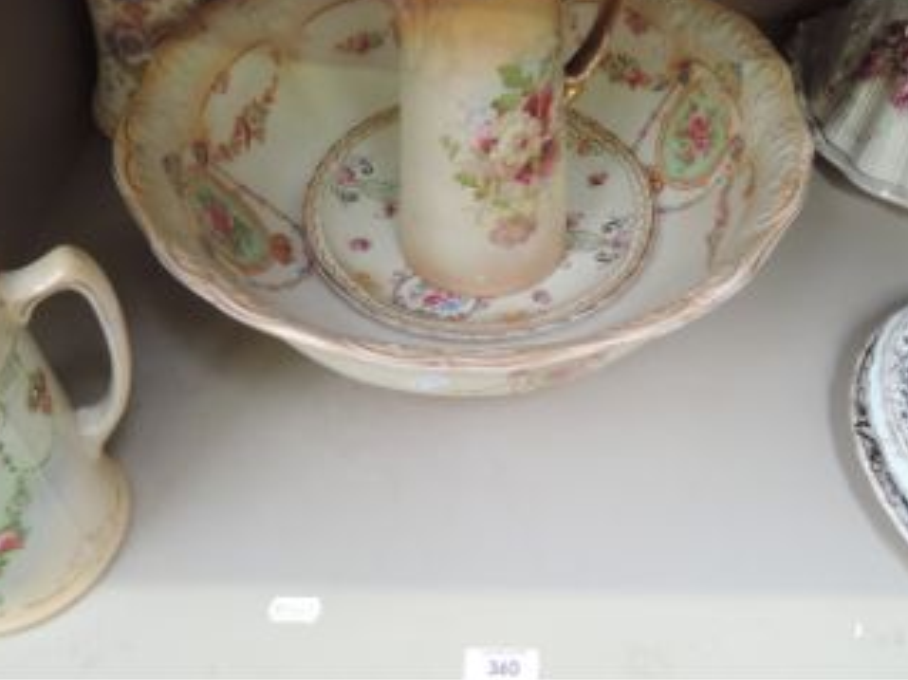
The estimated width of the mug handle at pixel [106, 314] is 5 cm.
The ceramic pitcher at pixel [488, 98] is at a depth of 73 cm.
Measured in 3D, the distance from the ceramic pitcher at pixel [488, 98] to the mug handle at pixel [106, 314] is 22 cm.
